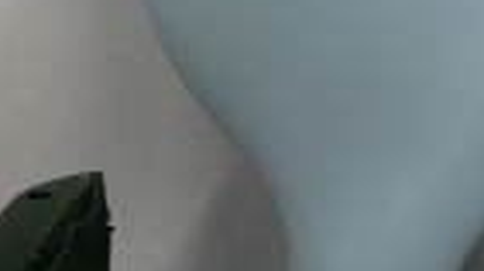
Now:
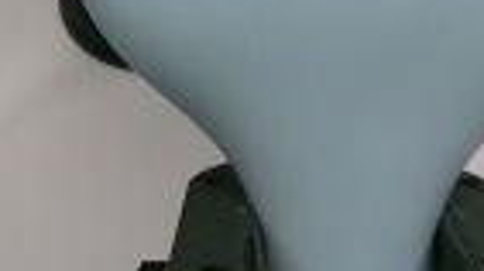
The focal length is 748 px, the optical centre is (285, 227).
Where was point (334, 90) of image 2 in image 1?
moved
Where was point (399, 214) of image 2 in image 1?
moved
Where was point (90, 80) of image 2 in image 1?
out of view
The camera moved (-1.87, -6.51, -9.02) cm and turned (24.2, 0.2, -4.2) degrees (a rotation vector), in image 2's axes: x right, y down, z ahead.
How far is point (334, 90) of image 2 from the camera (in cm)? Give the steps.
Match in image 1: it moved, so can't triangulate
Depth by eye ≈ 8.8 cm
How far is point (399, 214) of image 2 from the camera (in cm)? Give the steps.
Match in image 1: it moved, so can't triangulate
Depth by eye ≈ 9.3 cm
